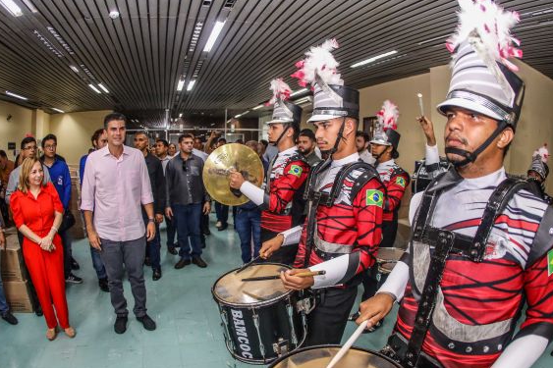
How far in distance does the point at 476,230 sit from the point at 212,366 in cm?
254

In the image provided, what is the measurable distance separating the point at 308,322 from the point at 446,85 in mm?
7739

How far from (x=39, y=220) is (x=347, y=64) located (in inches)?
282

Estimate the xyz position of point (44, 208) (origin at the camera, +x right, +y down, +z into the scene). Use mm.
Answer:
(-2100, 228, 3272)

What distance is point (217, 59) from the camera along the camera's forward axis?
8.68 metres

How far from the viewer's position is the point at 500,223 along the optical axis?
47.0 inches

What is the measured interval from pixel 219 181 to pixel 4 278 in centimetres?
252

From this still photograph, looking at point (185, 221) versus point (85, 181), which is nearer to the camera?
point (85, 181)

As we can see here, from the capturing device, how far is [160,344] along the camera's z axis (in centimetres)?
328

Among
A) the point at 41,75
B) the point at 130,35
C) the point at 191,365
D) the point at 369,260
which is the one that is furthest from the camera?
the point at 41,75

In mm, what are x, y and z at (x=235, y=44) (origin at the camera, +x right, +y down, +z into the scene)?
(-852, -2915, 7520)

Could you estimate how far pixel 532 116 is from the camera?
753 centimetres

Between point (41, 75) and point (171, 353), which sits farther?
point (41, 75)

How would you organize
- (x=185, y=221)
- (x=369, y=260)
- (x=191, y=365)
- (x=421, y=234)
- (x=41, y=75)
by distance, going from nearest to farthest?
(x=421, y=234)
(x=369, y=260)
(x=191, y=365)
(x=185, y=221)
(x=41, y=75)

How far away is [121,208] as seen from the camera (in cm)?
332

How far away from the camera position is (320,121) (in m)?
2.20

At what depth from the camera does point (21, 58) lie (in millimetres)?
8100

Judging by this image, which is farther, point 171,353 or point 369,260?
point 171,353

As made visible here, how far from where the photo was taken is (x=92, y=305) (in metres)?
4.06

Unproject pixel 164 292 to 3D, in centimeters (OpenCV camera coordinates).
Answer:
(-140, 138, 443)

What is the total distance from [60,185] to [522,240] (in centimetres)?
495

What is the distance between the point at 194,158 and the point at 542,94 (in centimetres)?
797

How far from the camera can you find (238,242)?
6752mm
